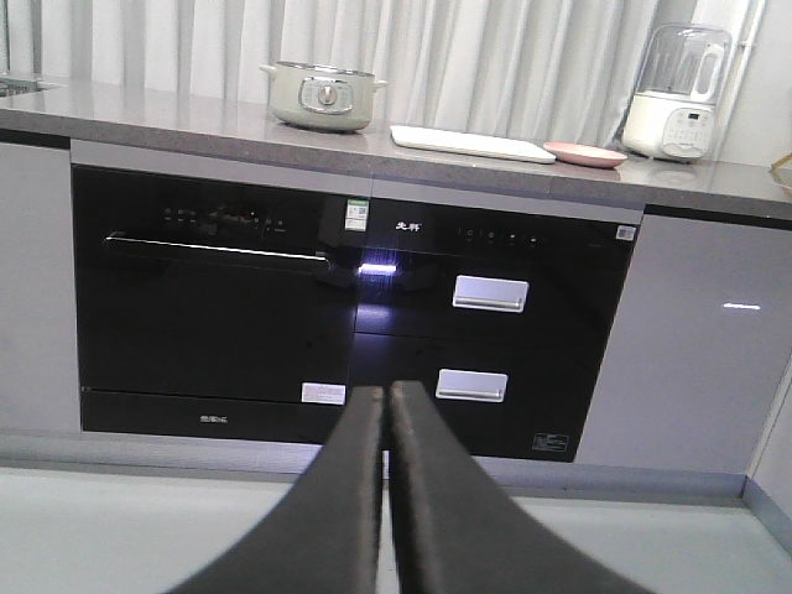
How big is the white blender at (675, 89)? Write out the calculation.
Real size ≈ 35.6 cm
Edge pixels: (663, 158), (688, 25)
Size in pixels = √((688 − 663)² + (158 − 25)²) = 135 px
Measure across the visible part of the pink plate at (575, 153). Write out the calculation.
Real size ≈ 17.5 cm
Edge pixels: (545, 148), (622, 161)
Size in pixels = √((622 − 545)² + (161 − 148)²) = 78 px
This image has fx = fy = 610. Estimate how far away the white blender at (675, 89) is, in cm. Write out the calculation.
Distance from the camera = focal length × real size ÷ size in pixels = 610 × 35.6 ÷ 135 = 160.9 cm
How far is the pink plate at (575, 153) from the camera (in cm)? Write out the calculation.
Distance from the camera = focal length × real size ÷ size in pixels = 610 × 17.5 ÷ 78 = 136.9 cm
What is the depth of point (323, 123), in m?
1.375
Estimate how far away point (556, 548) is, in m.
0.067
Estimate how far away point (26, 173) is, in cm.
118.8
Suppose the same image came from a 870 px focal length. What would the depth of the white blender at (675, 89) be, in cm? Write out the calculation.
Distance from the camera = focal length × real size ÷ size in pixels = 870 × 35.6 ÷ 135 = 229.4 cm
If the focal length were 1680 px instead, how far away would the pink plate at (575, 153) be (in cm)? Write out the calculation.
Distance from the camera = focal length × real size ÷ size in pixels = 1680 × 17.5 ÷ 78 = 376.9 cm
